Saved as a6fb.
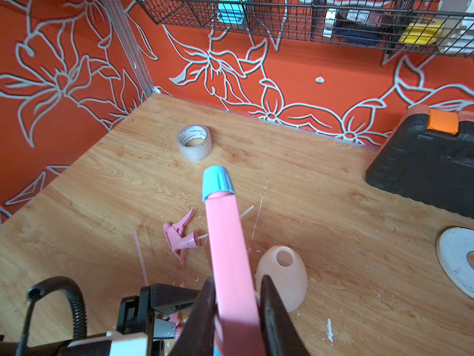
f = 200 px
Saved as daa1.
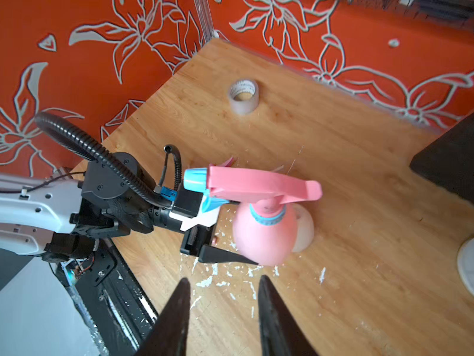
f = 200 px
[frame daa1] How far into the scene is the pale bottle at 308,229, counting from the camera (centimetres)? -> The depth is 36.0 cm.
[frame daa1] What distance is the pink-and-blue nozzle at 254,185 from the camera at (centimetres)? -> I'd estimate 14.0 cm.
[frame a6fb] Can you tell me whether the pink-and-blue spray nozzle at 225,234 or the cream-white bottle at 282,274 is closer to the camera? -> That would be the pink-and-blue spray nozzle.
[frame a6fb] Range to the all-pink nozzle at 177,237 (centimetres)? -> Roughly 41.4 cm.
